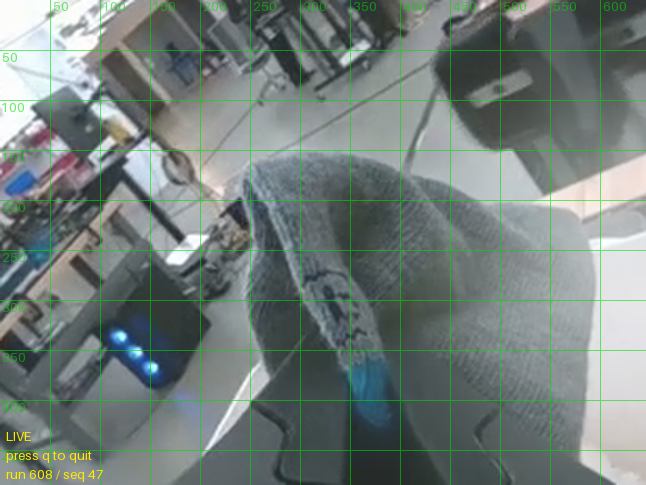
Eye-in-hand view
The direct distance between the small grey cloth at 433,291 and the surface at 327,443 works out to 5 cm.
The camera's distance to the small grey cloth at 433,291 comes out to 12 cm.
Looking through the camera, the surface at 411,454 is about 7 cm away.
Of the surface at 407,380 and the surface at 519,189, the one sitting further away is the surface at 519,189.
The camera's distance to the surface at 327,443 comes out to 7 cm.
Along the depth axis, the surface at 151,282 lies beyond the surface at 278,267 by 357 cm.
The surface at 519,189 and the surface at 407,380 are 271 cm apart.
